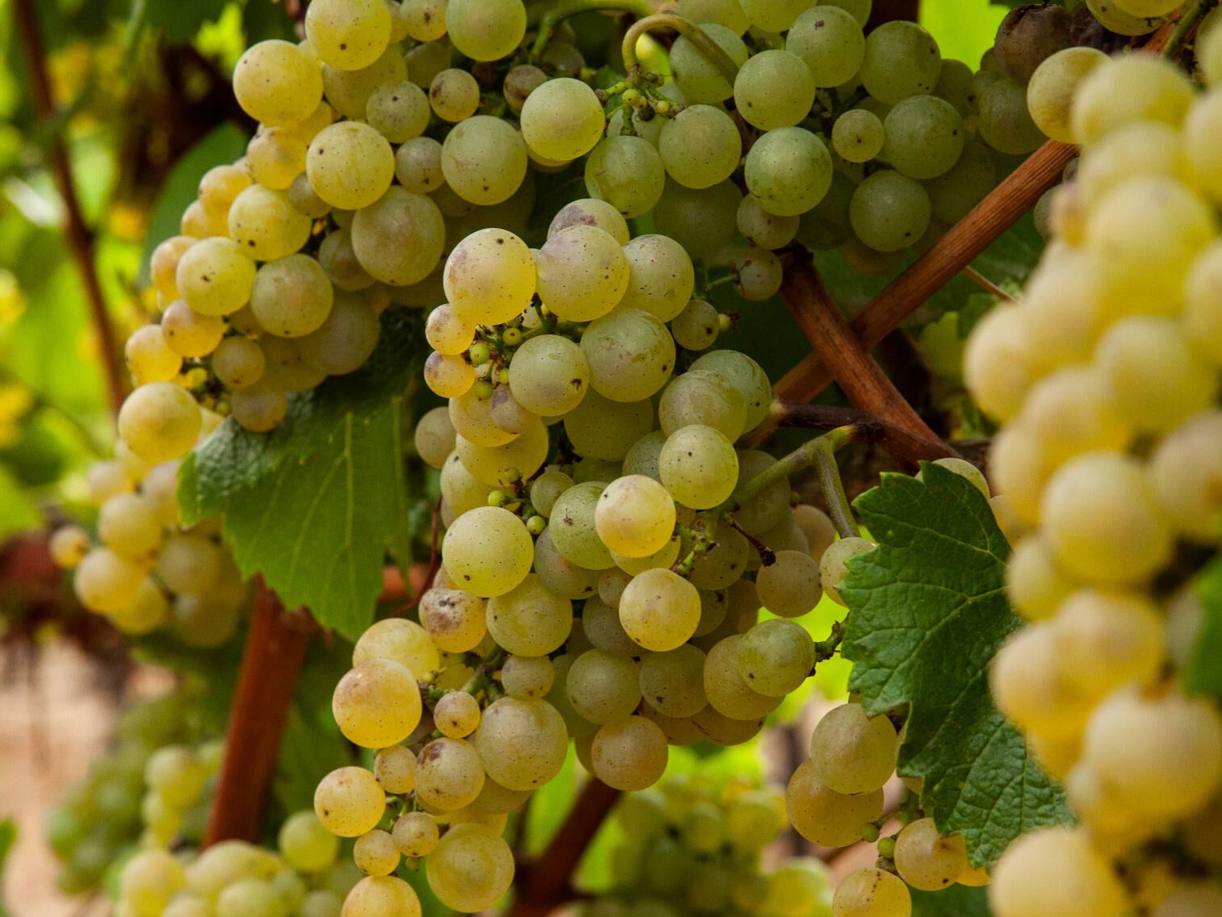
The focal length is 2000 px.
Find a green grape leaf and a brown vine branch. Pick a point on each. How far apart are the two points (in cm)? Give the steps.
Green grape leaf: pixel (946, 654), depth ≈ 29.7 cm
Brown vine branch: pixel (935, 266), depth ≈ 30.7 cm
Difference in the image plane ≈ 5.9 cm
Depth difference = 30.7 - 29.7 = 1.0 cm
Total distance = √(difference in the image plane² + depth difference²) = √(5.9² + 1.0²) = 6.0 cm
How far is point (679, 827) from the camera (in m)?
0.510
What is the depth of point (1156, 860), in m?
0.219
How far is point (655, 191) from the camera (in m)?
0.304
